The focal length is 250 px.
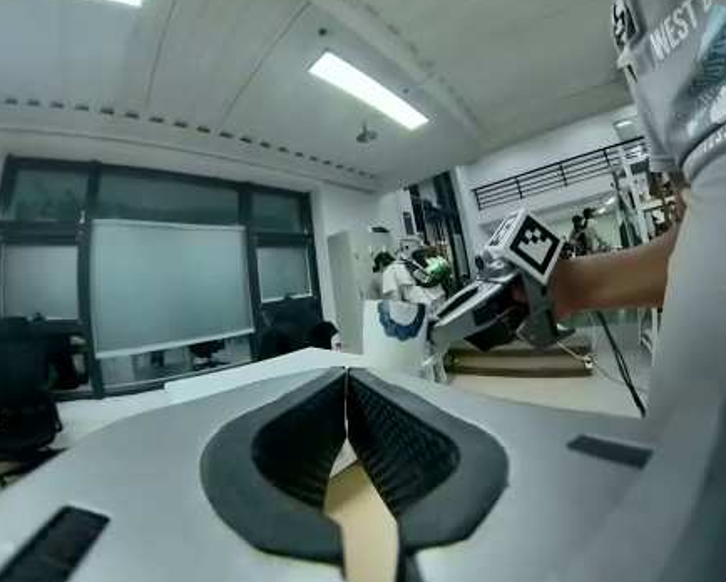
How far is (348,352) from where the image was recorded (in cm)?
325.0

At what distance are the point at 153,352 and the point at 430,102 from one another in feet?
12.612

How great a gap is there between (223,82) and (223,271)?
77.12 inches

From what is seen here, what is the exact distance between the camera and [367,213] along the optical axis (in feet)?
13.233

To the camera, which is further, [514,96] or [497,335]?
[514,96]

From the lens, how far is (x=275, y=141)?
2.484 m

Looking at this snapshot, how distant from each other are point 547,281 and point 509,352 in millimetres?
3260

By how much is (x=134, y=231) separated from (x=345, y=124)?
252.8cm

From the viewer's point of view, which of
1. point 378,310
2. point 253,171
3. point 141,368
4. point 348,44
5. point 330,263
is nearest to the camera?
point 378,310

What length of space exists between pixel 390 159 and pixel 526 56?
2.233 metres

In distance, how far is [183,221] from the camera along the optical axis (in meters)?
2.318

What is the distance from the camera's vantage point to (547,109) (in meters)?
2.217

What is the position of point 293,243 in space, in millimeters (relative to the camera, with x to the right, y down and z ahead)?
(-951, -641, 3324)

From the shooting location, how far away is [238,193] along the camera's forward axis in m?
2.781

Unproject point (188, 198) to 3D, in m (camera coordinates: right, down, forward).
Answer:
(-1.982, -1.000, 2.348)

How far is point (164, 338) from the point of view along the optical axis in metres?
2.154

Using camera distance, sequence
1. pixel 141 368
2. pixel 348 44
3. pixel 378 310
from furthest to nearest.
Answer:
pixel 141 368 > pixel 348 44 > pixel 378 310

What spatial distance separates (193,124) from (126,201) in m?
1.065

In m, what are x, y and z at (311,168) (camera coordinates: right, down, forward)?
(-0.687, -1.659, 3.105)

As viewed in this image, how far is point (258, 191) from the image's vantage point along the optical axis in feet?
9.769

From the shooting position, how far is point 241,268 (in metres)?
2.801

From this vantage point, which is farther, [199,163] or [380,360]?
[199,163]

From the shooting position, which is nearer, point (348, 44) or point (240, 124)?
point (348, 44)
